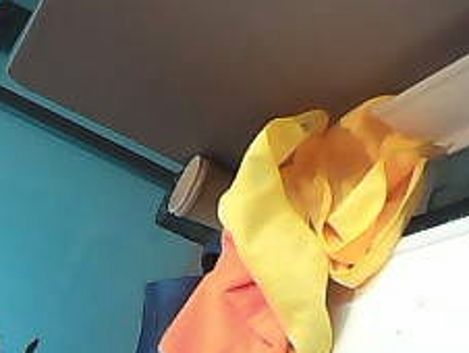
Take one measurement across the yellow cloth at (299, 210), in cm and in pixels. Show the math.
Physical size ≈ 13.7 cm
Edges: (240, 174), (385, 263)
Apparent size = √((385 - 240)² + (263 - 174)²) = 170 px
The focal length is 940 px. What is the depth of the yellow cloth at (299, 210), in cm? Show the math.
Distance from the camera = focal length × physical size / apparent size = 940 × 13.7 / 170 = 75.8 cm
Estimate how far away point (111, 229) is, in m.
3.055
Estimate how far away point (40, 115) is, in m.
3.118
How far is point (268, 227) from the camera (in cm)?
77.4
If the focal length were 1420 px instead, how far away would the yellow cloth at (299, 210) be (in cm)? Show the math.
Distance from the camera = focal length × physical size / apparent size = 1420 × 13.7 / 170 = 114.4 cm
